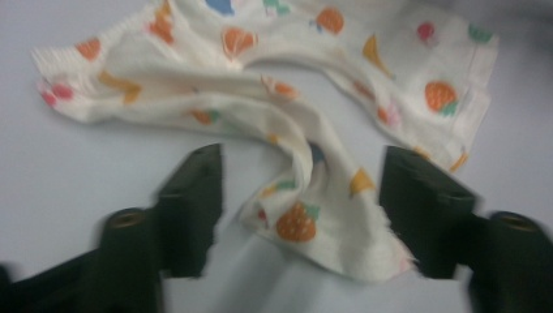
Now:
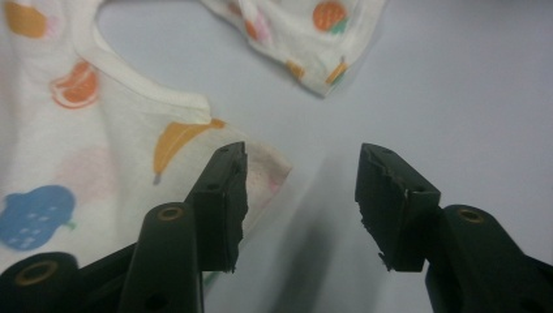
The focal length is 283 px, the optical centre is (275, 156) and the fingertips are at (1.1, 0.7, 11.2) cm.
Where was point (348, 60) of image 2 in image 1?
[467, 149]
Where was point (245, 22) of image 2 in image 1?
[378, 108]
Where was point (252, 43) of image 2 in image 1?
[380, 125]
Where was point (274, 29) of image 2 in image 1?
[404, 117]
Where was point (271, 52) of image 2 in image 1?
[400, 136]
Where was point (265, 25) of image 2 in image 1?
[396, 113]
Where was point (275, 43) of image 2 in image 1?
[405, 129]
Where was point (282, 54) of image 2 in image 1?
[411, 139]
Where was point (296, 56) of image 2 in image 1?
[423, 143]
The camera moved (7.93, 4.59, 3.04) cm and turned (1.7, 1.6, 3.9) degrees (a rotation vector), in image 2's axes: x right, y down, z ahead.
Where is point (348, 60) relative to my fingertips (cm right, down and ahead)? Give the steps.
Same point in image 1: (467, 149)
Lens distortion: small
With the camera's turn undone = (467, 149) rotated by (-1.7, -1.6, -3.9) degrees = (455, 145)
Disparity in x = 455 - 348 = 107 px
Pixels from centre = 455 - 275 = 180 px
Depth = (focal length · move right - pixels from centre · move ahead) / disparity = (283 · 7.93 - 180 · 3.04) / 107 = (2244.19 - 547.2) / 107 = 1696.99 / 107 = 15.9 cm
Right of the camera = (x - centre x) · depth / focal length = (348 - 275) · 15.9 / 283 = 4.1 cm
Down from the camera = (y - centre y) · depth / focal length = (60 - 156) · 15.9 / 283 = -5.4 cm
Offset = (right, down, depth) - fingertips = (4.1, -5.4, 15.9) - (1.1, 0.7, 11.2) = (3.0, -6.1, 4.7) cm
Is that point where the fingertips would close? no
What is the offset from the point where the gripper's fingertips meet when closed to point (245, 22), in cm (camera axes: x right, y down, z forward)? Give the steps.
Same point in image 1: (378, 108)
Lens distortion: small
With the camera's turn undone = (378, 108) rotated by (-1.7, -1.6, -3.9) degrees = (366, 110)
Disparity in x = 366 - 245 = 121 px
Pixels from centre = 366 - 275 = 91 px
Depth = (focal length · move right - pixels from centre · move ahead) / disparity = (283 · 7.93 - 91 · 3.04) / 121 = (2244.19 - 276.64) / 121 = 1967.55 / 121 = 16.3 cm
Right of the camera = (x - centre x) · depth / focal length = (245 - 275) · 16.3 / 283 = -1.7 cm
Down from the camera = (y - centre y) · depth / focal length = (22 - 156) · 16.3 / 283 = -7.7 cm
Offset = (right, down, depth) - fingertips = (-1.7, -7.7, 16.3) - (1.1, 0.7, 11.2) = (-2.8, -8.4, 5.1) cm
Is that point where the fingertips would close? no
